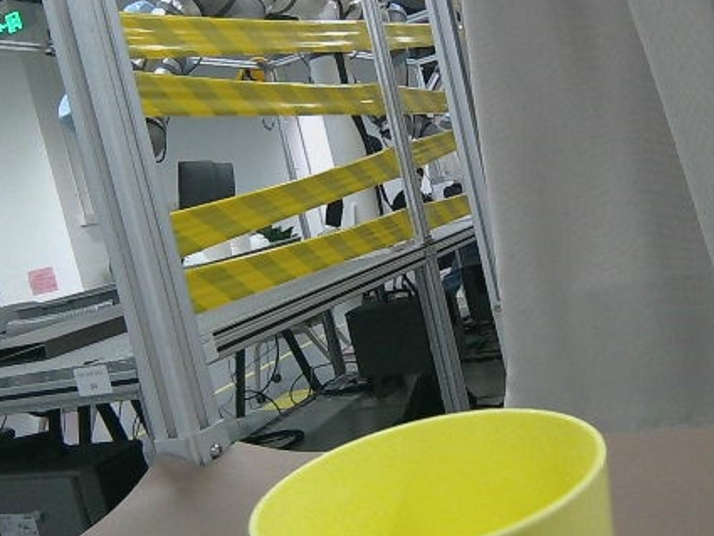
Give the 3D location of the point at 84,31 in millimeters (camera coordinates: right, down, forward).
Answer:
(-252, -221, 746)

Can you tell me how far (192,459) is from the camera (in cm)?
73.6

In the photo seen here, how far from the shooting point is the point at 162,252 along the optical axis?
0.772 m

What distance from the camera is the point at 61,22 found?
29.34 inches

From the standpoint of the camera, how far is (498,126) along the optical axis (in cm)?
88.0

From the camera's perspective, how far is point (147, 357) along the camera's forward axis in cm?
76.5

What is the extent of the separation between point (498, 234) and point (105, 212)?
42.1 centimetres

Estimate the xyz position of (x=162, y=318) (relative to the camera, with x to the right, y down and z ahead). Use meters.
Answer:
(-0.184, 0.048, 0.761)

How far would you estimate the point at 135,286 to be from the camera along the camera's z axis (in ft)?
2.505

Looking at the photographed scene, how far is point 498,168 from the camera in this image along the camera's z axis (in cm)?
88.3

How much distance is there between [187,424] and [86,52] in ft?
1.178

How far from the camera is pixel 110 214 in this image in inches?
30.05

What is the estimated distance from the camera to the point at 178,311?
77.6cm

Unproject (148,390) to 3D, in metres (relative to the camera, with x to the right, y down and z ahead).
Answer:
(-0.197, 0.117, 0.766)

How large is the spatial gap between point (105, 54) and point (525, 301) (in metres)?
0.510
